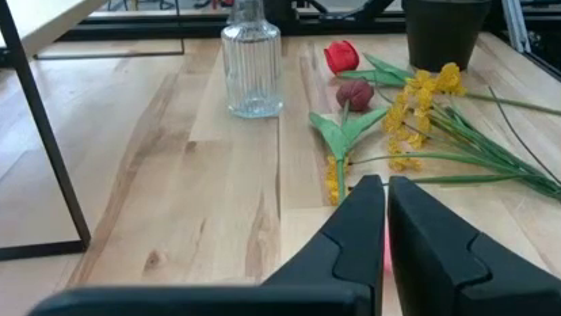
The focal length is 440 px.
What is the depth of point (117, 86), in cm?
56.1
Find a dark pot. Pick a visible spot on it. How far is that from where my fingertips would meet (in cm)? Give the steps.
Where the fingertips would meet: pixel (387, 195), depth ≈ 11.0 cm
Dark pot: pixel (443, 21), depth ≈ 61.0 cm
Ahead = object depth - fingertip depth = 61.0 - 11.0 = 50.0 cm
Right of the fingertips ≈ 12.5 cm
Down from the fingertips ≈ -15.4 cm
Straight-line distance = √(ahead² + right² + down²) = √(50.0² + 12.5² + (-15.4)²) = 53.8 cm
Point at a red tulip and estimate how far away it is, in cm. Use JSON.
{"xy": [340, 54], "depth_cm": 61.9}
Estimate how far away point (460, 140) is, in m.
0.475
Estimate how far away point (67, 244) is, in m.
0.328
